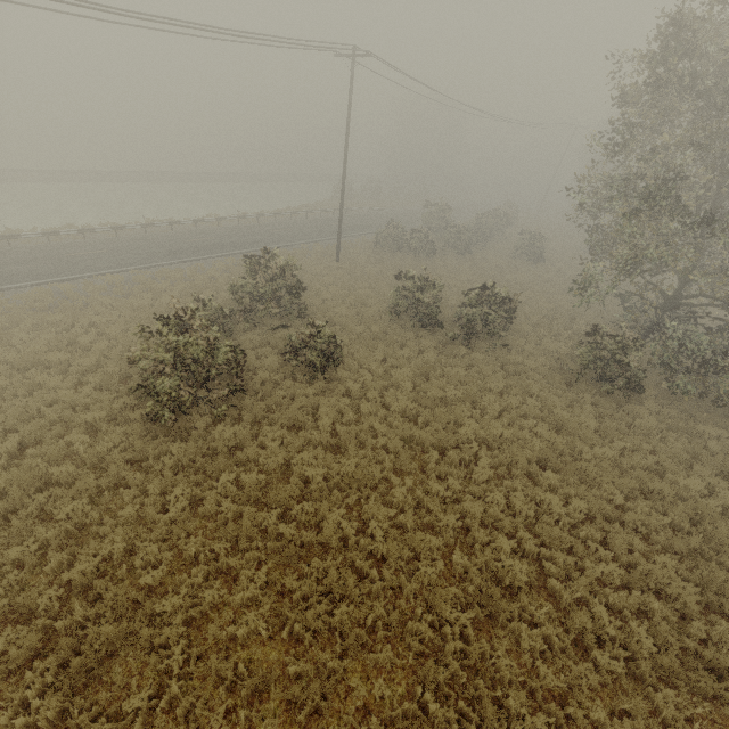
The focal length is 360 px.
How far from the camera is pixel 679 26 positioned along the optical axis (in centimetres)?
1182

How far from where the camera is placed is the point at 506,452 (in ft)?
37.1

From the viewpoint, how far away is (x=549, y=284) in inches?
1027

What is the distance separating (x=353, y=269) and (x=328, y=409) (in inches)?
626

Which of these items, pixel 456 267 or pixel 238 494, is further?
pixel 456 267

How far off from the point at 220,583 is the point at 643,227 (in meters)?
17.0

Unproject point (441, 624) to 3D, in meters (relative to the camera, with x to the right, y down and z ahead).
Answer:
(1.56, 5.28, 7.40)

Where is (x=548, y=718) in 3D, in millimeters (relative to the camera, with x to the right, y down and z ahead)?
(3093, 5947, 6129)

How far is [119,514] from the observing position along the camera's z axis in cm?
836

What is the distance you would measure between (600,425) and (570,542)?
19.0ft

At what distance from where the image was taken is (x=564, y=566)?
846cm

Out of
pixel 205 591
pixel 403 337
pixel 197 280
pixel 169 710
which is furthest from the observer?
pixel 197 280

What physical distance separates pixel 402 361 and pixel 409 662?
10.2 meters

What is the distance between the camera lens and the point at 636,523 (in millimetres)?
9594

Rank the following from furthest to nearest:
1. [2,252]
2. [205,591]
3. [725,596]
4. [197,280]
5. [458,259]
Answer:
1. [458,259]
2. [2,252]
3. [197,280]
4. [725,596]
5. [205,591]

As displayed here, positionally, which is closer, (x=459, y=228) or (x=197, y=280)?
(x=197, y=280)

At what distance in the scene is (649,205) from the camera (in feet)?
38.8

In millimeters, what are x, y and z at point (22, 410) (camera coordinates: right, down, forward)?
(-10234, 1379, 10898)

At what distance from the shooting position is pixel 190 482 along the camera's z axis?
9.61 meters

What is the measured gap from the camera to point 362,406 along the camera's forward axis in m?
12.4

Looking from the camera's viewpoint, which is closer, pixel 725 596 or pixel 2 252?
pixel 725 596
